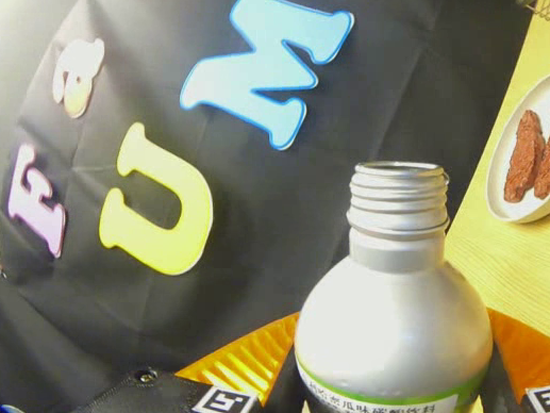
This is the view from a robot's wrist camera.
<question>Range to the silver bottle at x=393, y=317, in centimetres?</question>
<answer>About 8.6 cm from the camera.</answer>
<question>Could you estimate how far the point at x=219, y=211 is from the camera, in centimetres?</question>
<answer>It's about 69.7 cm away.</answer>
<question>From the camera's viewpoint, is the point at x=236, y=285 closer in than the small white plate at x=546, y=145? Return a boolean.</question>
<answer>False</answer>
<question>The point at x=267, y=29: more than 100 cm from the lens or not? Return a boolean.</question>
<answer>False</answer>
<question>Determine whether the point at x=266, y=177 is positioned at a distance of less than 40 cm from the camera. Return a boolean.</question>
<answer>False</answer>
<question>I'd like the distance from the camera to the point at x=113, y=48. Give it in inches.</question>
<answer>Close to 29.6 in.</answer>
